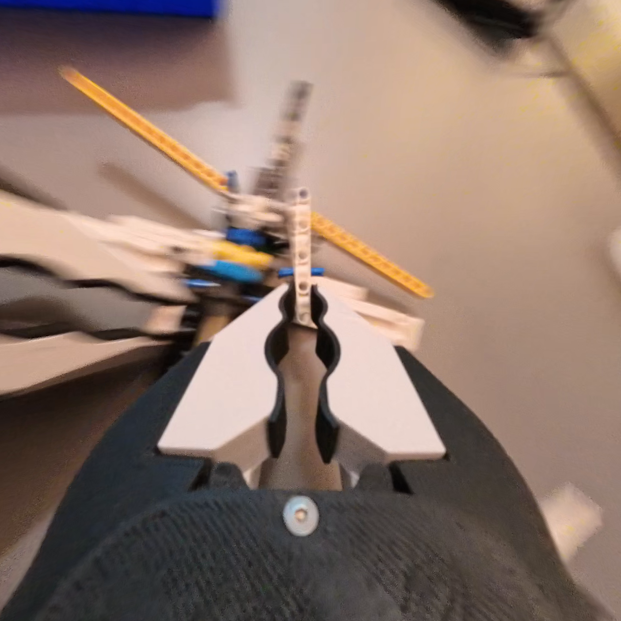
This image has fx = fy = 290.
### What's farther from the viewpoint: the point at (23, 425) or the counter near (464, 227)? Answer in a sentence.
The counter near (464, 227) is more distant.

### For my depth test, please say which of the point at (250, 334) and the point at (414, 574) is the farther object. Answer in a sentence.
The point at (250, 334) sits farther back.

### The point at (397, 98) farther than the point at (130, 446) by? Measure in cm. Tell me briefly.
Approximately 18.5 centimetres.

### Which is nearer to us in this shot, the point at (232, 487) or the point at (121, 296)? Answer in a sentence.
The point at (232, 487) is closer to the camera.

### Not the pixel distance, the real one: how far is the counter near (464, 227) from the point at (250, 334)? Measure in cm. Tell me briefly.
Looks like 21.3 centimetres.

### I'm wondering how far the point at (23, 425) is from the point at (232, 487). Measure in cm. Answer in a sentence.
I'd say 15.6 centimetres.

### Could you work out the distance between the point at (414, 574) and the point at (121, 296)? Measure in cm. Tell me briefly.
Roughly 18.1 centimetres in a straight line.

